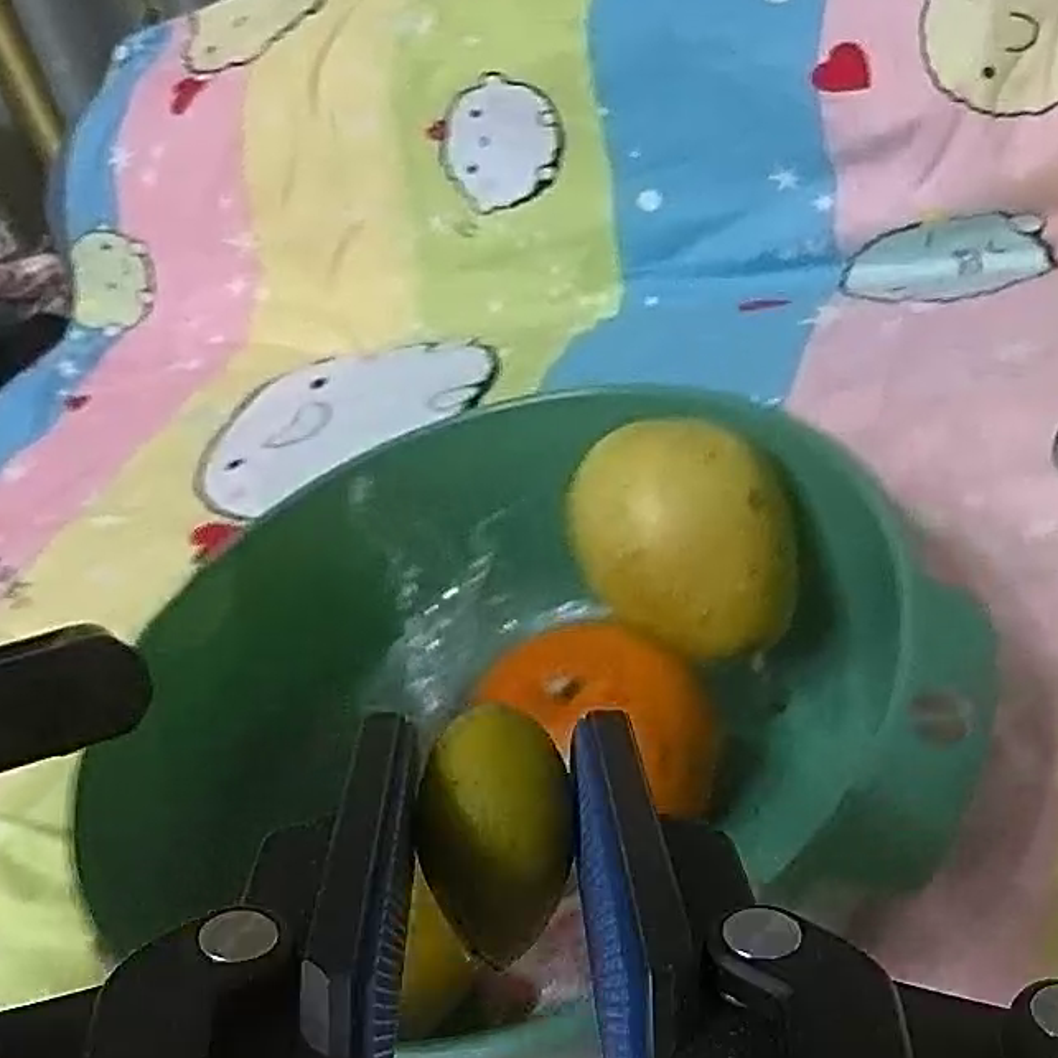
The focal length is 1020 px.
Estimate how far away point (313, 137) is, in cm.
57.8
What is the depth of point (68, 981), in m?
0.27
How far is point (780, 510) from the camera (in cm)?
23.5
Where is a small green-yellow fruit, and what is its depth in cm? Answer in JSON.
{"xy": [676, 510], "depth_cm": 23.5}
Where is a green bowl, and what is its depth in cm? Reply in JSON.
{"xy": [411, 562], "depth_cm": 31.8}
